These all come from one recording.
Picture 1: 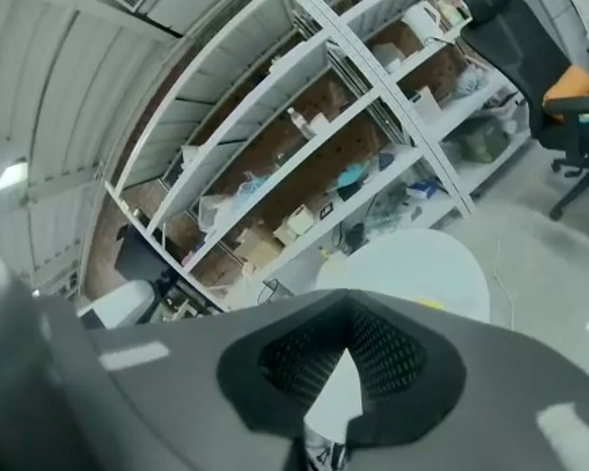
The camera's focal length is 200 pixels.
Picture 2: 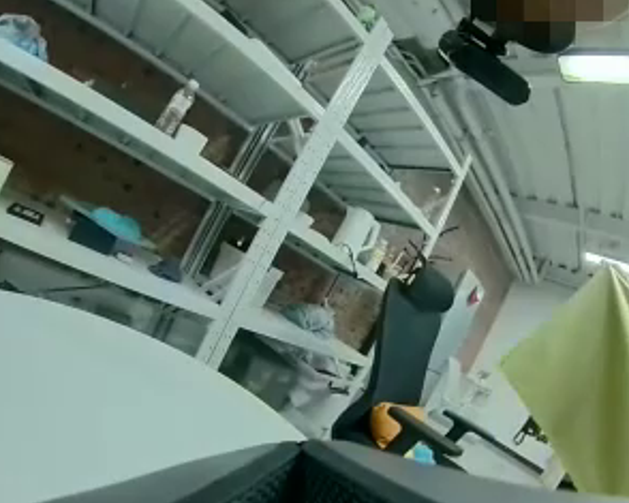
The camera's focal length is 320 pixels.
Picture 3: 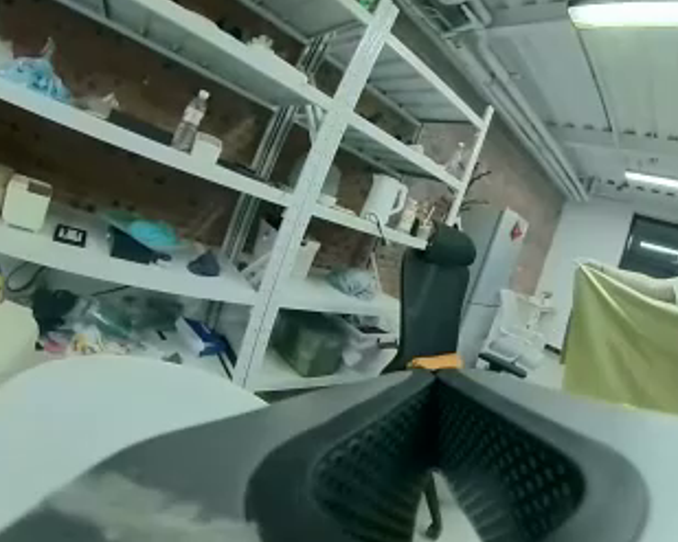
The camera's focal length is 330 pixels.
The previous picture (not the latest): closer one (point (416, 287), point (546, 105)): Point (416, 287)
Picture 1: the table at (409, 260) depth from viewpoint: 42.2 centimetres
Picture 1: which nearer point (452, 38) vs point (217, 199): Point (452, 38)
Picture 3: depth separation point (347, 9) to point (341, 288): 71.1 centimetres
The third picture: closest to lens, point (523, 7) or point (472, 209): Point (523, 7)
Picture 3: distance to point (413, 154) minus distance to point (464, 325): -89.2 centimetres
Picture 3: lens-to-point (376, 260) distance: 241.2 centimetres
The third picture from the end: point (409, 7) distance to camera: 77.5 centimetres
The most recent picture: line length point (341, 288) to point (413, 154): 77.3 centimetres
